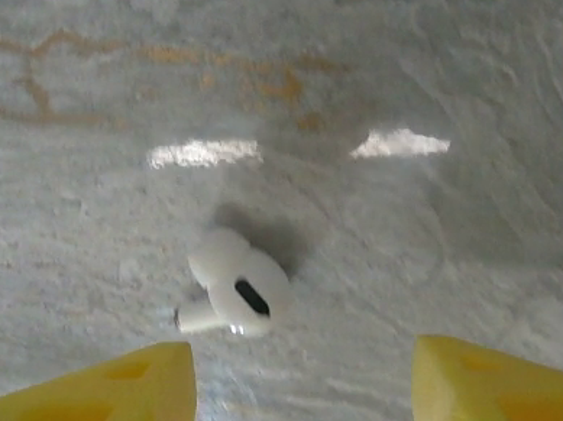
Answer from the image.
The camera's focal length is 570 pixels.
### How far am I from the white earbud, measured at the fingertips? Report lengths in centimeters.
2.2 centimeters.

